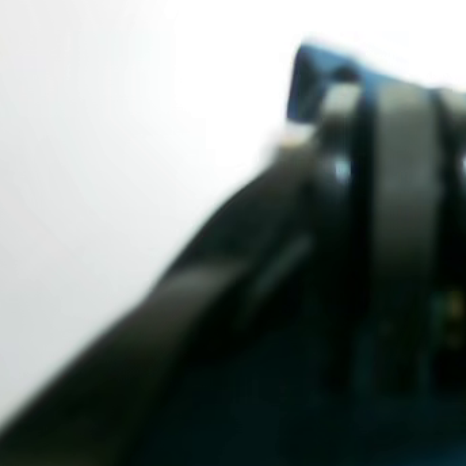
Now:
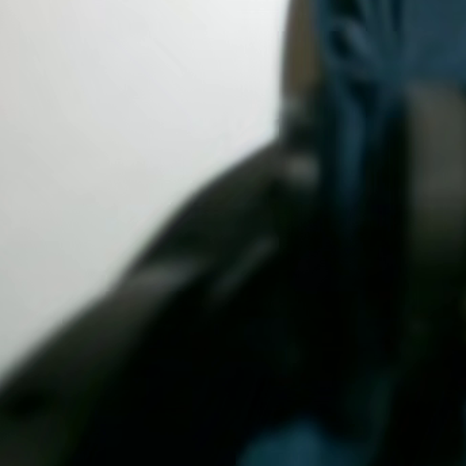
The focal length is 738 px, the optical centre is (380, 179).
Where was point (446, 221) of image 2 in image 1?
moved
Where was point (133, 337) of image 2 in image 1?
on the gripper
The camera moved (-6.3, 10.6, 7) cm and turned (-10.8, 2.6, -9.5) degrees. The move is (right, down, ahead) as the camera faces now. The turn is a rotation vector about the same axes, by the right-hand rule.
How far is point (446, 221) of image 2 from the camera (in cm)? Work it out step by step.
Same point in image 1: it moved, so can't triangulate
Depth ≈ 9.6 cm
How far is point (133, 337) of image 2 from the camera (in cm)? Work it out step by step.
Same point in image 1: it moves with the camera, so can't triangulate
Depth ≈ 7.1 cm
